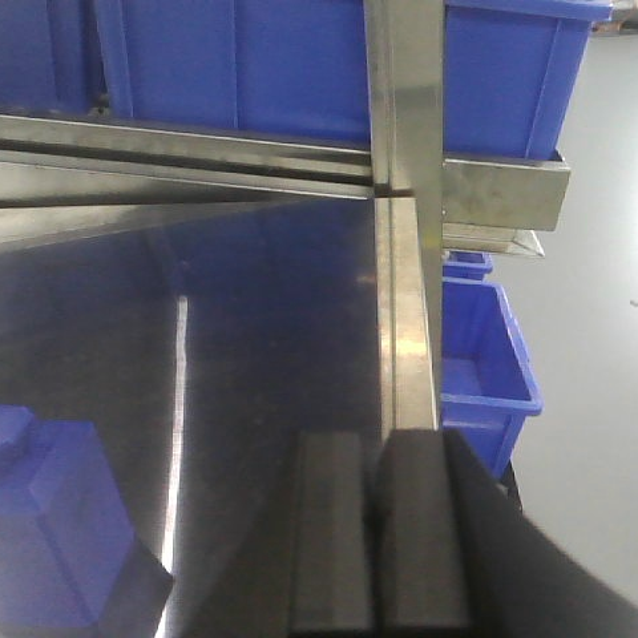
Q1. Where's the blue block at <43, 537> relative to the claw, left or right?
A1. left

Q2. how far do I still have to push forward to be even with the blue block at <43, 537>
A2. 7.5 cm

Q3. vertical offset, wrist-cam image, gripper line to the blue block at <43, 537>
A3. 8.0 cm down

